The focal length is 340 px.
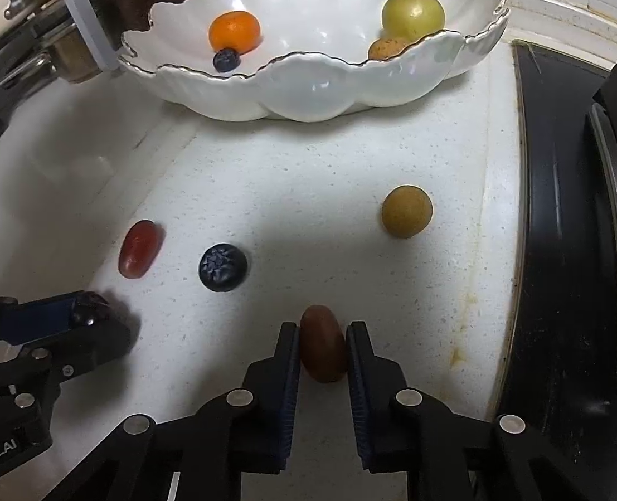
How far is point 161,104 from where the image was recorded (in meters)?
0.254

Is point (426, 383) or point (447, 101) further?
point (447, 101)

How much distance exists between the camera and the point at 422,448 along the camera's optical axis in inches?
2.30

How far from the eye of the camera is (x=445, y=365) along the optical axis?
119 mm

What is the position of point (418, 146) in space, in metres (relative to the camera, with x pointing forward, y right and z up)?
(0.179, 0.061, 0.058)

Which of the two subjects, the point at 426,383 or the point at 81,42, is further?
the point at 81,42

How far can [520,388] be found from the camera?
4.09 inches

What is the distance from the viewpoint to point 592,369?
0.323ft

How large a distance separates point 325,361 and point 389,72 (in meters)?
0.121

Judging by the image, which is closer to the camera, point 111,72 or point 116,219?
point 116,219

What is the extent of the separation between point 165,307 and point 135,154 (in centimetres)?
13.4

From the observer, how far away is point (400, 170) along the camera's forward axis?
17.2cm

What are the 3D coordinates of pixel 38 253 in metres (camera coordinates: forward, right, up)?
(0.192, -0.196, -0.004)

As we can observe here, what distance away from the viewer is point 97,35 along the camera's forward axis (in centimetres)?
26.4

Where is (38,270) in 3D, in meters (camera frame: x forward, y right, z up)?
(0.183, -0.186, -0.016)

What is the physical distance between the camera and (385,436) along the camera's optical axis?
0.068m

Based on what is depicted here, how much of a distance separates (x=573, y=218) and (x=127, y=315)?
22.9 centimetres

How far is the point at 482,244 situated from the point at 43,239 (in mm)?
279

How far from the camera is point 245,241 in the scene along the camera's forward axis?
0.539 ft

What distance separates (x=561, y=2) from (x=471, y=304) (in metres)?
0.335

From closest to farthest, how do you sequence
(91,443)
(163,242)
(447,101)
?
1. (91,443)
2. (163,242)
3. (447,101)

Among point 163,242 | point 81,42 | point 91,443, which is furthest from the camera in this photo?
point 81,42

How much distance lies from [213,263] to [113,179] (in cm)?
13.1
